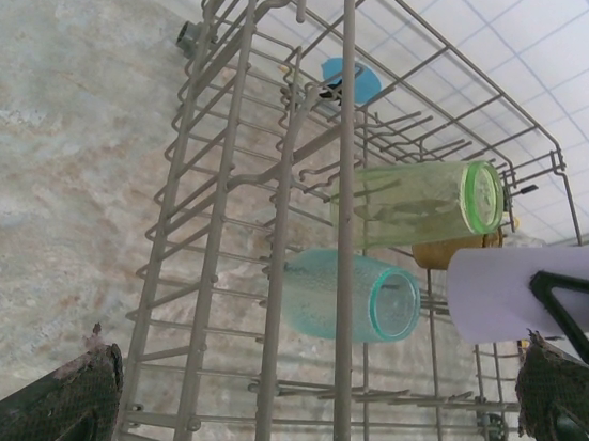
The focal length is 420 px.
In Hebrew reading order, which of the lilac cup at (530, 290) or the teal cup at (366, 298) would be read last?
the teal cup
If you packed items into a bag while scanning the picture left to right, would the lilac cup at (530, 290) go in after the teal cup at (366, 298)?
yes
